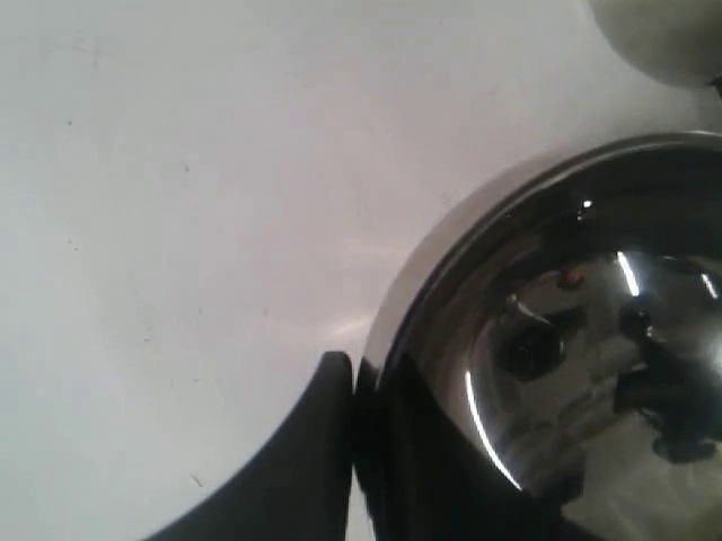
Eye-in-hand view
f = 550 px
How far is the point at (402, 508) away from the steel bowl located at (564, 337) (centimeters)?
8.5 centimeters.
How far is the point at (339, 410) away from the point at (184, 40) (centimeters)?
10.3 centimeters.
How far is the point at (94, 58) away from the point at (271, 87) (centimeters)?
4.3 centimeters.
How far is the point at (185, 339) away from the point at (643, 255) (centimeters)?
11.8 centimeters.
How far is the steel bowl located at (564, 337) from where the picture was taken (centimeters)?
13.6 centimeters.
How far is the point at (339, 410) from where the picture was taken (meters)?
0.091 meters.
